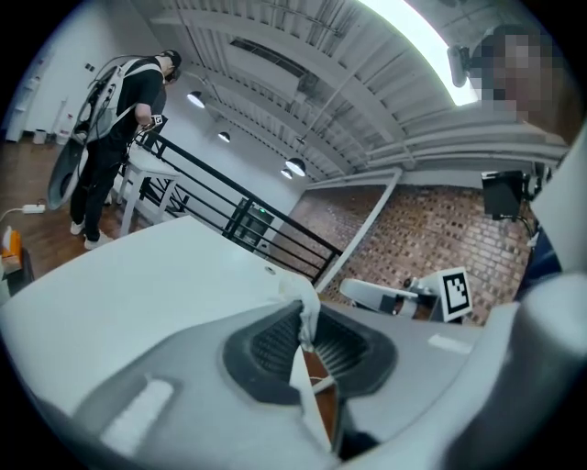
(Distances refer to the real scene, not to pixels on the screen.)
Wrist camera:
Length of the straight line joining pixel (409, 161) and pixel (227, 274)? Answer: 245.1 centimetres.
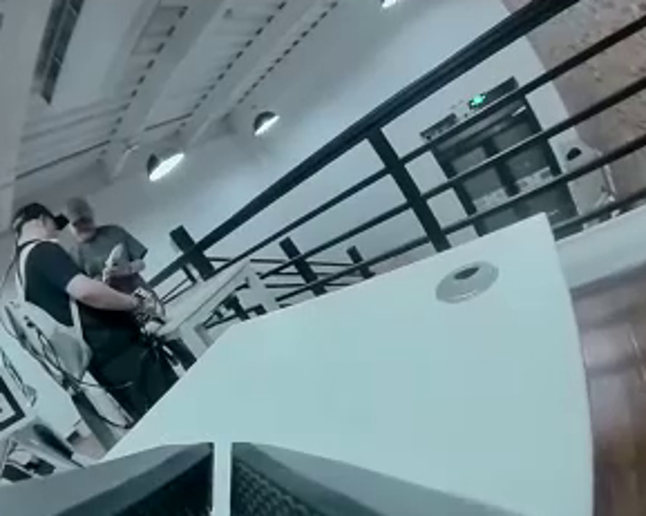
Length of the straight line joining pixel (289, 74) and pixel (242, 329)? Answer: 578.0 centimetres.
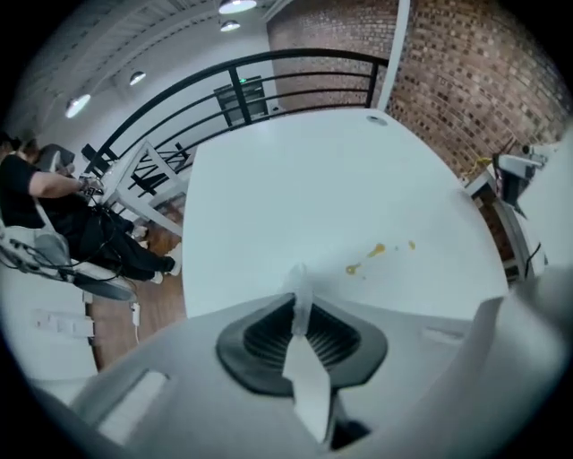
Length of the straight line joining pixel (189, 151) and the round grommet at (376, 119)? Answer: 544.5 centimetres.
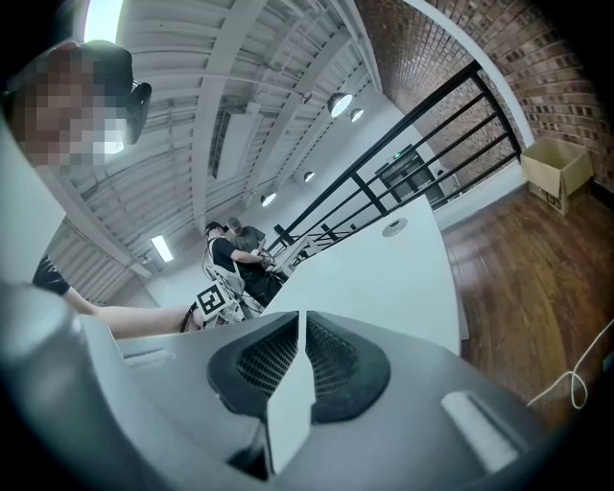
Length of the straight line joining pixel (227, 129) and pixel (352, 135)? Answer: 435.4 centimetres.
